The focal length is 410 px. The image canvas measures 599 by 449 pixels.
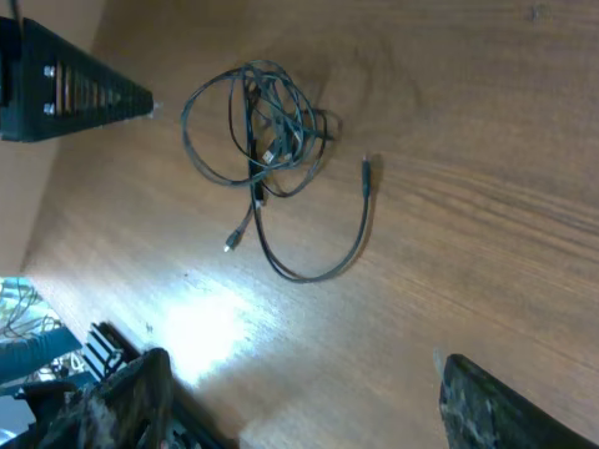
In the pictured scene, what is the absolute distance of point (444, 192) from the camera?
1.149 ft

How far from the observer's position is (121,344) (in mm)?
596

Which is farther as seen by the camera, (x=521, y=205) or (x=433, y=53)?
(x=433, y=53)

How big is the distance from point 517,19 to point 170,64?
19.69 inches

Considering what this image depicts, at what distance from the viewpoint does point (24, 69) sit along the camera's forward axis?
221mm

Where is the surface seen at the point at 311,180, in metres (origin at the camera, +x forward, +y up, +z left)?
(0.439, 0.048, -0.013)

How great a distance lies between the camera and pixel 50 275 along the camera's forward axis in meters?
0.768

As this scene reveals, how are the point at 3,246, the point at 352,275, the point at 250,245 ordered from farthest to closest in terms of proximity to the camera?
the point at 3,246 → the point at 250,245 → the point at 352,275

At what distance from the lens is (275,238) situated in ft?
1.497

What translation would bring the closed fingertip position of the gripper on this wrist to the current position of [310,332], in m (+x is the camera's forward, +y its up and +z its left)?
(0.315, -0.074, -0.009)

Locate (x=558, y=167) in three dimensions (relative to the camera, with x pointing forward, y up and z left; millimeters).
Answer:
(301, 43, -197)

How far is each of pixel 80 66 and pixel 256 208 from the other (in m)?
0.262

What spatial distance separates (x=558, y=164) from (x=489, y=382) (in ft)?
0.946

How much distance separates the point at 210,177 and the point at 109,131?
0.304 meters

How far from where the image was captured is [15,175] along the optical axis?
79.5cm

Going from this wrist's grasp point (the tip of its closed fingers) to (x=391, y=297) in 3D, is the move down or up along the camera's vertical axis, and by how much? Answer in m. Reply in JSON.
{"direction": "down", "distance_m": 0.031}

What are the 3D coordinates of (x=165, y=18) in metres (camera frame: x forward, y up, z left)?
(0.674, 0.344, 0.223)

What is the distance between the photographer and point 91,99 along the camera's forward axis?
252mm

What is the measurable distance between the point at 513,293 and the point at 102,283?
0.595m

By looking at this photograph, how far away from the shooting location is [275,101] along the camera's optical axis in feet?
1.598

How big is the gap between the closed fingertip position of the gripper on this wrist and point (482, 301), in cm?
26.7

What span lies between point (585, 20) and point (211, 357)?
490 mm

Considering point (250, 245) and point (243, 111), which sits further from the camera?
point (243, 111)

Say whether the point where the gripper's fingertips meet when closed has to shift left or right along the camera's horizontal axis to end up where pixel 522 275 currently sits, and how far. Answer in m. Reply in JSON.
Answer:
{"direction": "right", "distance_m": 0.168}

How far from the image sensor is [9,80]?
22.1cm

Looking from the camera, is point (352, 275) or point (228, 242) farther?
point (228, 242)

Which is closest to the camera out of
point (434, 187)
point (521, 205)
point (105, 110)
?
point (105, 110)
